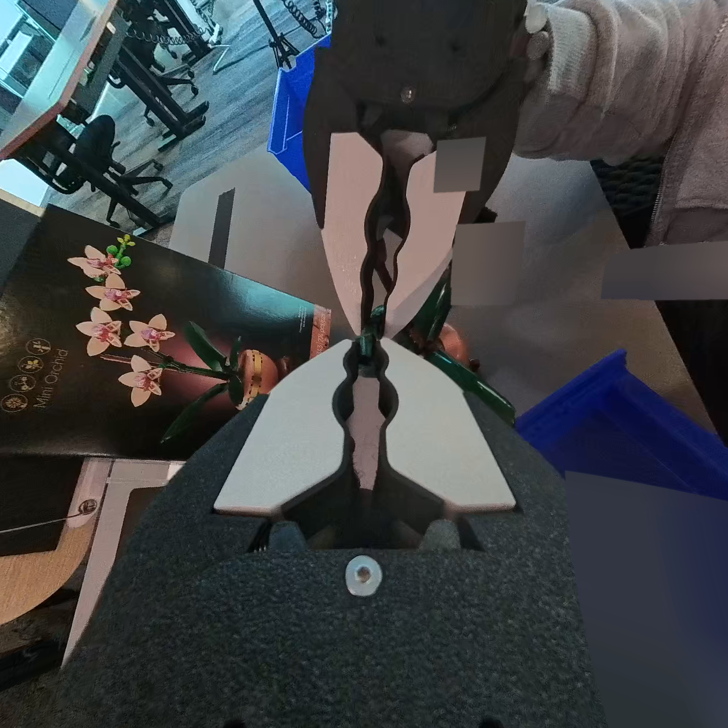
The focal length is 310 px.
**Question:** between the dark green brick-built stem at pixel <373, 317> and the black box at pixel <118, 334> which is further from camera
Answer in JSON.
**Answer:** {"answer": "black box"}

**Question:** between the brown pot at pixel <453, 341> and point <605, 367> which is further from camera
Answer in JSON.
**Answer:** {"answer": "brown pot at pixel <453, 341>"}

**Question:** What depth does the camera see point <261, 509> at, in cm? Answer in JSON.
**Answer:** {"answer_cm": 6.4}

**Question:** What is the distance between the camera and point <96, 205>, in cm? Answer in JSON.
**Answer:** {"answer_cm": 294.8}

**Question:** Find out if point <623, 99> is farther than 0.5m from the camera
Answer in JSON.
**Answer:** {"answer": false}

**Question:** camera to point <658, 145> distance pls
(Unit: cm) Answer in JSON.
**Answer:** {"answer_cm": 26.2}

